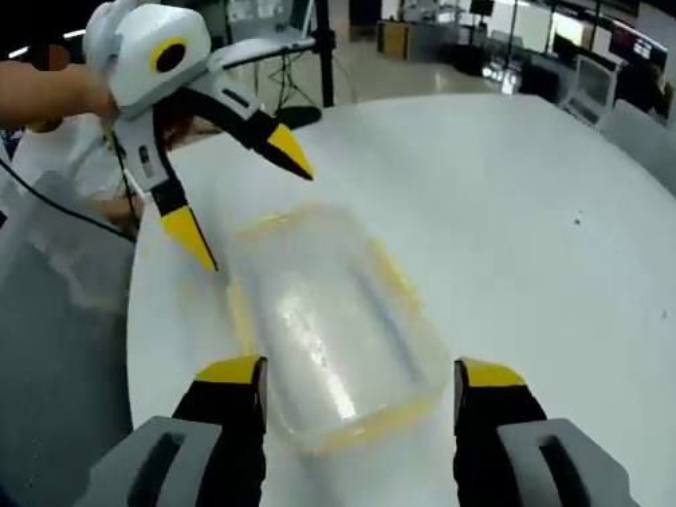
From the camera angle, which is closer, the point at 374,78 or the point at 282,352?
the point at 282,352

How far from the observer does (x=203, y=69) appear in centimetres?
16.1

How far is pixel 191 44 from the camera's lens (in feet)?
0.408

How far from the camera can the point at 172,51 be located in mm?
117

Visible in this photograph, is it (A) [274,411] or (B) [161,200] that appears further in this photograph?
(A) [274,411]

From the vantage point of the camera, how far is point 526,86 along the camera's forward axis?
9.606 feet

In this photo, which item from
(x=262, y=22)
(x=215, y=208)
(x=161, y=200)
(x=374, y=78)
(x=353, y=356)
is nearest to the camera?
(x=161, y=200)

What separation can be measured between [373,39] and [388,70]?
151.3 centimetres

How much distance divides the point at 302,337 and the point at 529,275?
0.238m

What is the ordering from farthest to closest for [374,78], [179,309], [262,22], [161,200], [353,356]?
1. [262,22]
2. [374,78]
3. [179,309]
4. [353,356]
5. [161,200]

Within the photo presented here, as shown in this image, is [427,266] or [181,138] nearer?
[181,138]

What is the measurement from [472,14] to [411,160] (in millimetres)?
5102

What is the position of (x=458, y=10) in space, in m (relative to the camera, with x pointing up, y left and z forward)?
(4.273, -2.050, 3.282)

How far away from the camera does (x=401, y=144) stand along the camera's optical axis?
0.439 metres

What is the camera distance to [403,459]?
0.161 metres

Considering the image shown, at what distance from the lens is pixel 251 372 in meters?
0.095

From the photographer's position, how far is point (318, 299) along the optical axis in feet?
0.841

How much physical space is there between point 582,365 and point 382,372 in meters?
0.198

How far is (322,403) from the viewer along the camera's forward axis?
0.196m

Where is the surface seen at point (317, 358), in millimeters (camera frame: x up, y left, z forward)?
(-85, 17, 220)

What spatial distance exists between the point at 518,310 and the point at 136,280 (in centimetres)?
41.9

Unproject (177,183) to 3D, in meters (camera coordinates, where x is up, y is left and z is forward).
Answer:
(0.044, 0.105, 0.160)

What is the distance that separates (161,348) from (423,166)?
1.323 feet
